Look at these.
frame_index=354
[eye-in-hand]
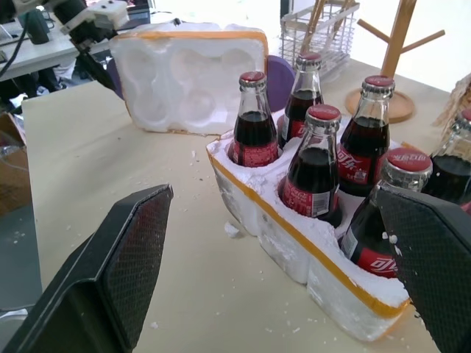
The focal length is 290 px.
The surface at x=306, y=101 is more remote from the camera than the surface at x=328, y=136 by 4.0 inches.
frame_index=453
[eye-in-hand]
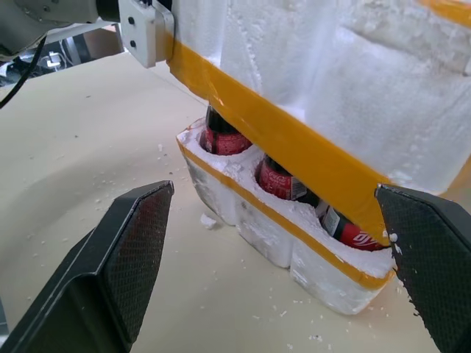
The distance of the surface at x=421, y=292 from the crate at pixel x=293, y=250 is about 7.4 inches.
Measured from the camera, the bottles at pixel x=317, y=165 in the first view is 9.4 inches away.
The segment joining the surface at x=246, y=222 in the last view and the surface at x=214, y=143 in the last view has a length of 3.5 inches.
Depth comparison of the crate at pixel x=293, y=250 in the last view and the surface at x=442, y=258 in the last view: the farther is the crate at pixel x=293, y=250 in the last view.
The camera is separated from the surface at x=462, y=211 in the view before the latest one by 2.8 inches.
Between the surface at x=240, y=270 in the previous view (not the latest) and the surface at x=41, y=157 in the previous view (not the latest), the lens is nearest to the surface at x=240, y=270 in the previous view (not the latest).
